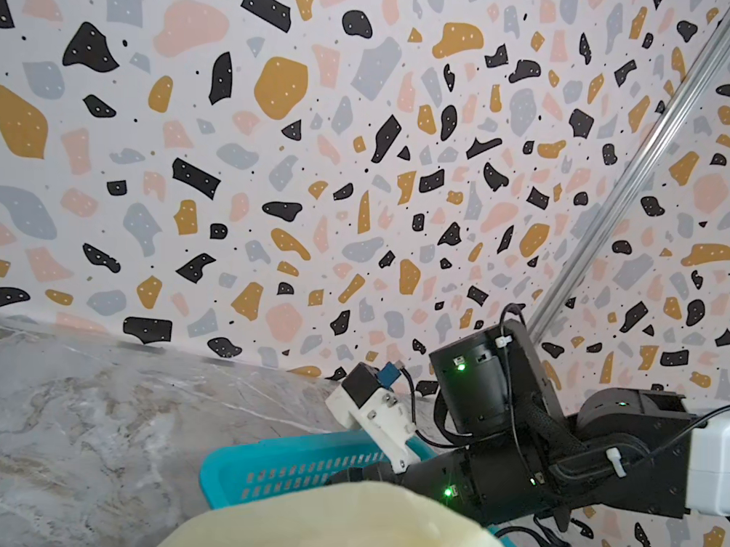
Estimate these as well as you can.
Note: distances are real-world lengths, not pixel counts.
the point at (189, 277) to the point at (296, 195) dist	16.7 centimetres
sensor-to-point at (355, 5) distance	59.4 centimetres
the point at (296, 195) camera distance	66.0 centimetres
the point at (345, 399) to the point at (3, 521) straight line	25.7 centimetres
